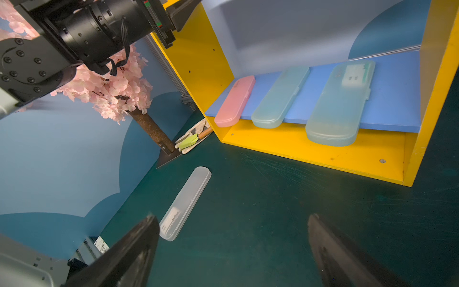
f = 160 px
the pink case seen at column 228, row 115 approach-axis distance ahead of gripper	0.36 metres
